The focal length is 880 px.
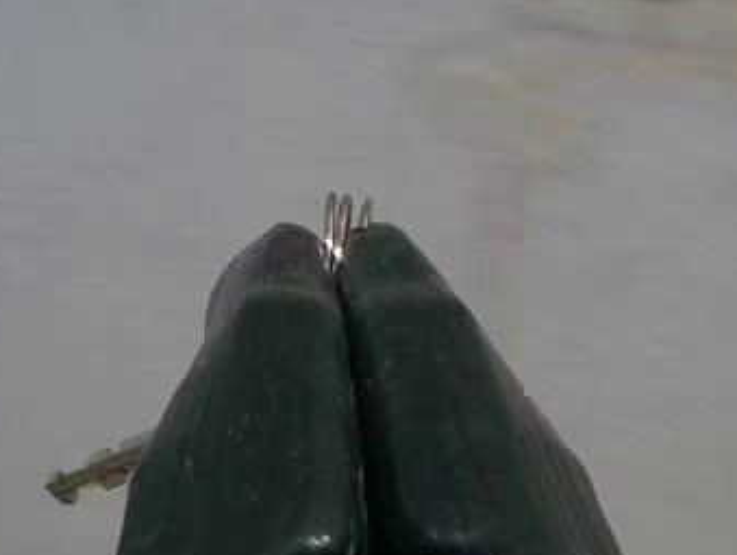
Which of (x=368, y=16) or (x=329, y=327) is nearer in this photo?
(x=329, y=327)

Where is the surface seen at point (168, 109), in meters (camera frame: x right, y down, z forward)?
(-0.066, -0.056, 0.285)

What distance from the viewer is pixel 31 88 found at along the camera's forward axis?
0.288 metres

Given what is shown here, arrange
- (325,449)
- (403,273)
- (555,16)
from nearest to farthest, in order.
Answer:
1. (325,449)
2. (403,273)
3. (555,16)

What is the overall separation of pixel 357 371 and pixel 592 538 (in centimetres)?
2.1

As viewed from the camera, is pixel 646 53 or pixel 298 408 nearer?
pixel 298 408

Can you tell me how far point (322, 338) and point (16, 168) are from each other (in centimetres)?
26.6

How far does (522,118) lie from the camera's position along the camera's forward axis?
0.272 m

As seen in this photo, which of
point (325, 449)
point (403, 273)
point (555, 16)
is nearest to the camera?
point (325, 449)

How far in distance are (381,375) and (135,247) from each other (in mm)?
255

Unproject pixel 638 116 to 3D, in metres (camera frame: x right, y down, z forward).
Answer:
(0.078, -0.047, 0.268)

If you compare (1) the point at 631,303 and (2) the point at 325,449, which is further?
(1) the point at 631,303

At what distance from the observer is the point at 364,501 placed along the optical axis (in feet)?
0.207

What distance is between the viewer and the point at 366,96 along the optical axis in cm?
27.4

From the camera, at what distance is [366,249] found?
9.0cm

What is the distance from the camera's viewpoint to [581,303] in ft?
0.978

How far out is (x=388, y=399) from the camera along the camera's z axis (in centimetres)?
6.9

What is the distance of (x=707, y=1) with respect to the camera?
0.250 metres

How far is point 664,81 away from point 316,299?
0.214m

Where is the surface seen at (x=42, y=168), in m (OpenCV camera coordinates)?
(-0.116, -0.039, 0.302)

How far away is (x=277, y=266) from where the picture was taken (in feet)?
0.270

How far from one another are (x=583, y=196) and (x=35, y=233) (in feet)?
0.628
